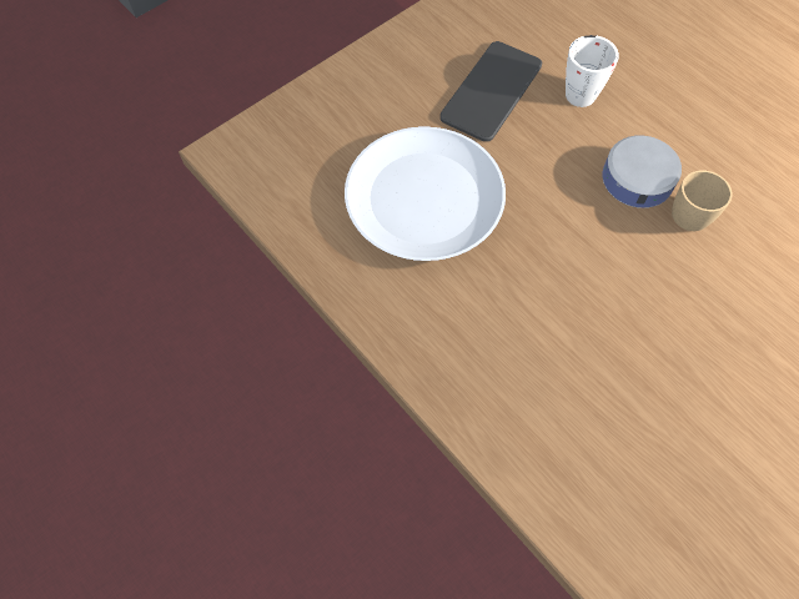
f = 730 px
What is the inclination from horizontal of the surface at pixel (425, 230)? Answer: Approximately 0°.
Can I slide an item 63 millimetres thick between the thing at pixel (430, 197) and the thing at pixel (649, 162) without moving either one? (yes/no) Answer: Yes.
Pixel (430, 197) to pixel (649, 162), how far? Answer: Approximately 257 millimetres.
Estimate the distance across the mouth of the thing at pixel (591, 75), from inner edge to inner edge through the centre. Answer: Approximately 52 millimetres.
